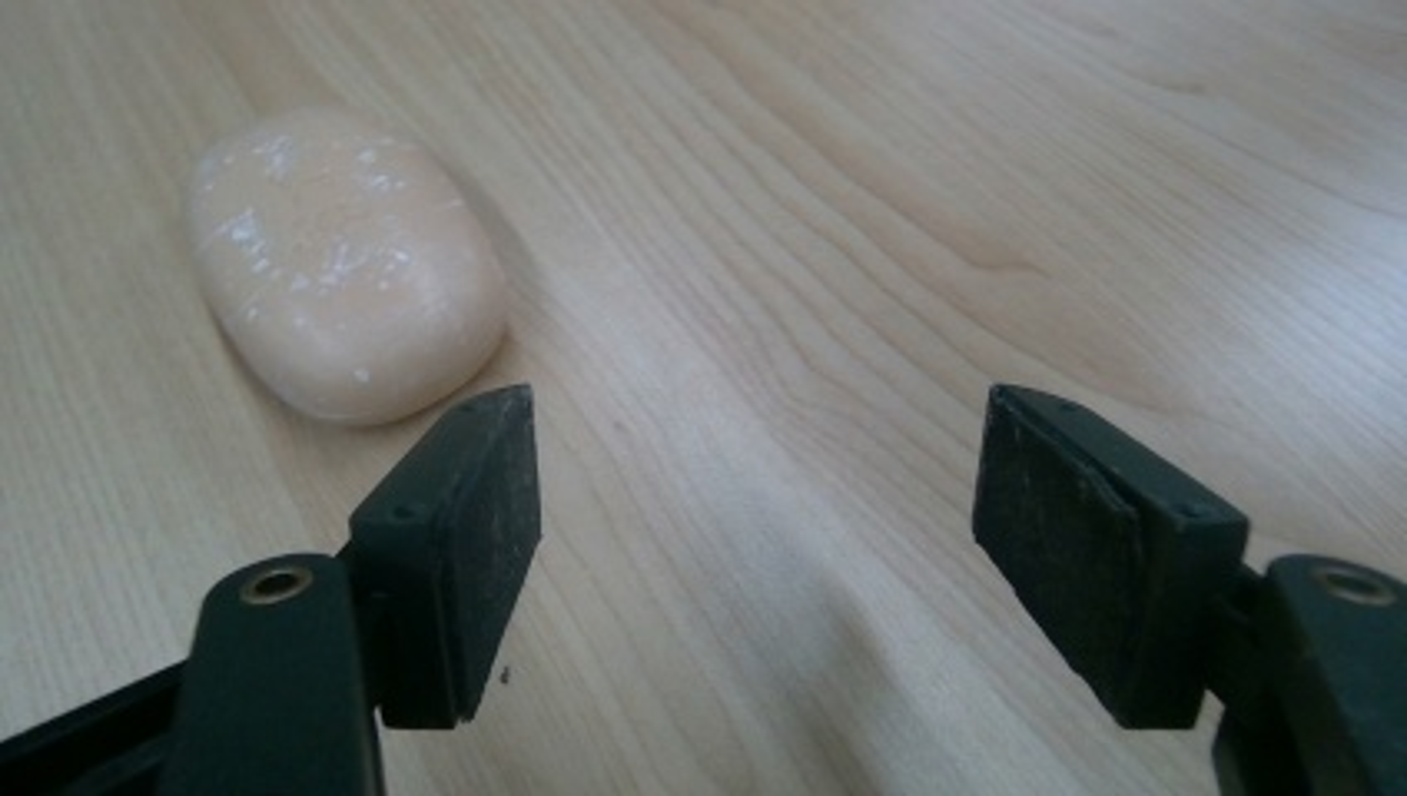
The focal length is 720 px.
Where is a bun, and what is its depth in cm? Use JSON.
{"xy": [343, 260], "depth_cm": 14.6}
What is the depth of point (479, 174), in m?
0.195
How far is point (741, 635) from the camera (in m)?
0.136
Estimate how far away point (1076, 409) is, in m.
0.090
